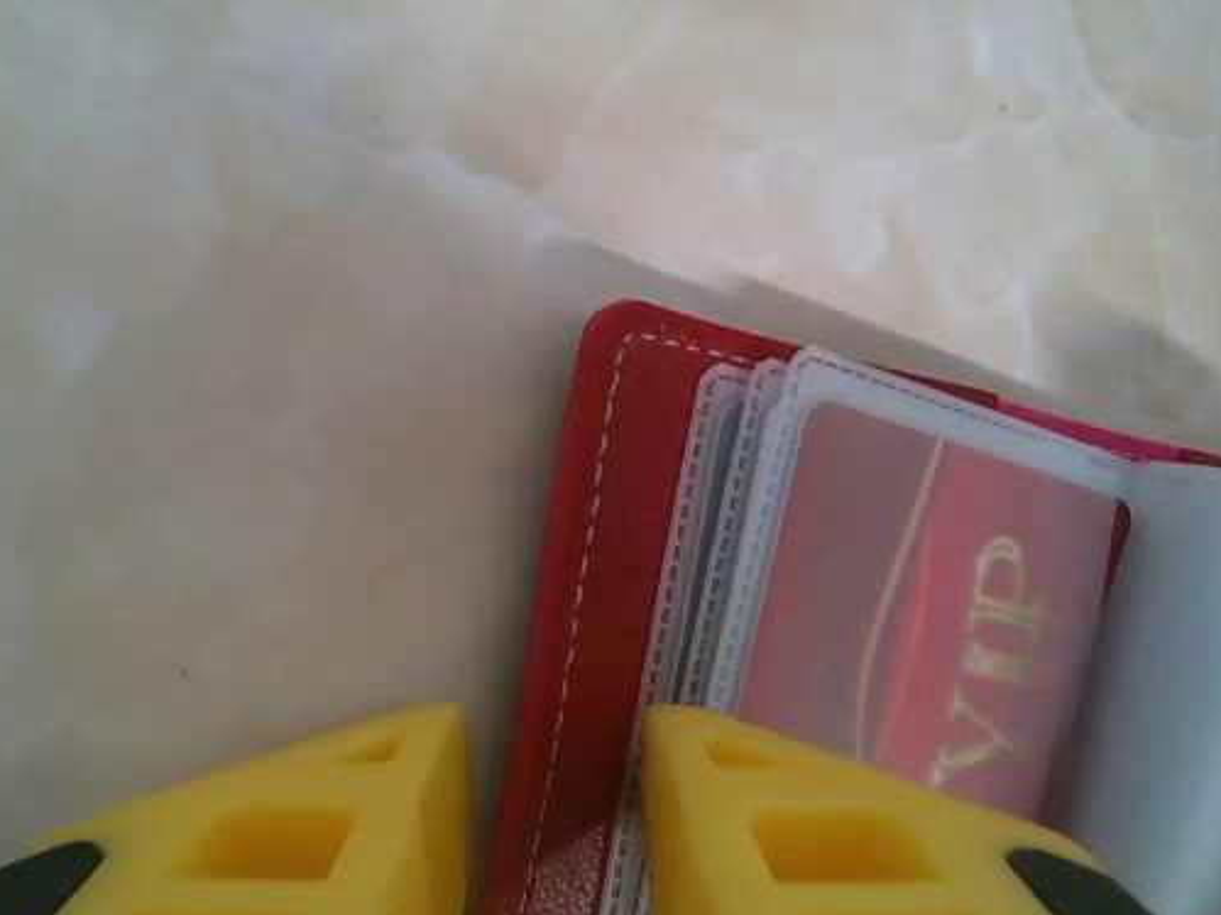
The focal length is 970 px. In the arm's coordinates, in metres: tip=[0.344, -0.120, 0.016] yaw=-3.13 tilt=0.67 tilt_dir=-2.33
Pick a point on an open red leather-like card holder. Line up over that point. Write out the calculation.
Open red leather-like card holder: at (600, 512)
Going straight down, the gripper lands at: (554, 748)
Error right in the picture: about 0.003 m
Error up in the picture: about 0.023 m
Picture right, in the arm's axes = (cos(yaw), sin(yaw)) = (cos(-3.13), sin(-3.13)) = (-1.000, -0.012)
Picture up, in the arm's axes = (-sin(yaw), cos(yaw)) = (0.012, -1.000)
Move = error right * picture right + error up * picture up = 0.003 * (-1.000, -0.012) + 0.023 * (0.012, -1.000) = (-0.003, -0.023) m
New position = tip + move = (0.344, -0.120) + (-0.003, -0.023) = (0.341, -0.143) m
Distance to move = sqrt((-0.003)^2 + (-0.023)^2) = 0.023 m
Lined up before moving (within 0.02 m)? 0.023 >= 0.02, so no
